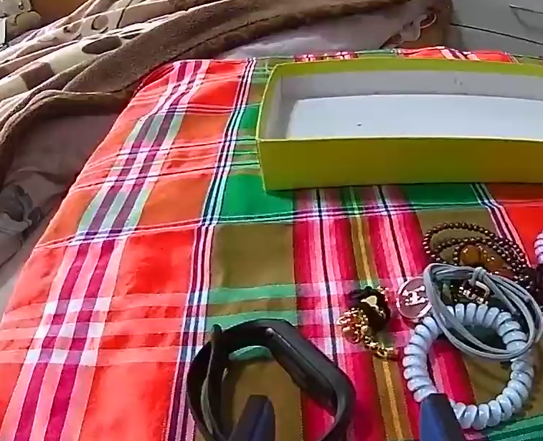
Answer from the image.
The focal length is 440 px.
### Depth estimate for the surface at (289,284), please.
Around 20.7 centimeters

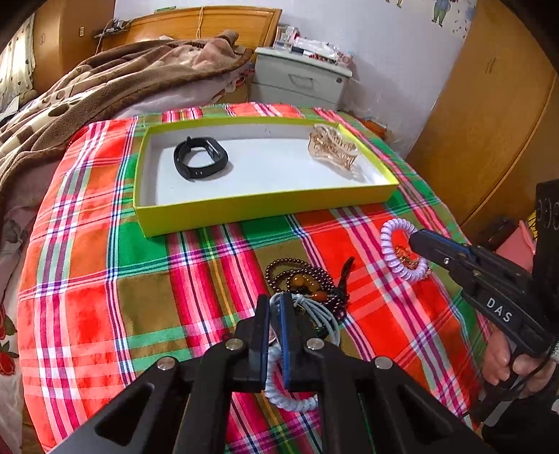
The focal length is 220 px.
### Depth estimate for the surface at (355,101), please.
Around 100.1 centimeters

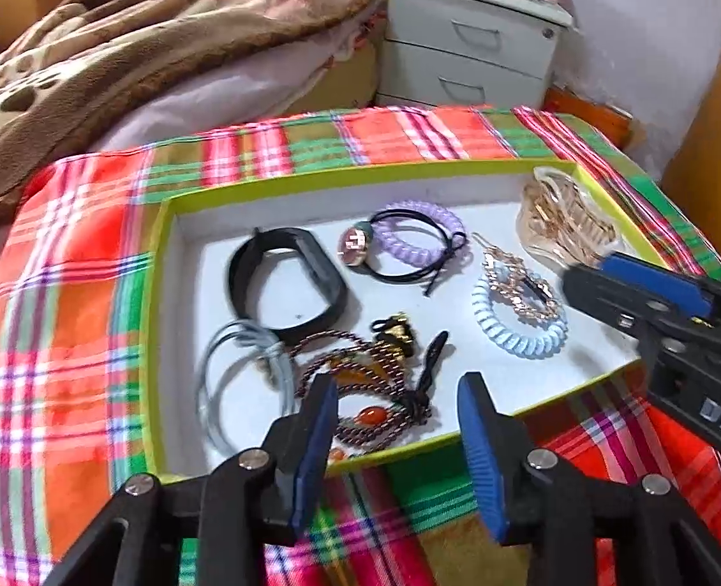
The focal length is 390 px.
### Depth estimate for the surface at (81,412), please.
Around 14.7 centimeters

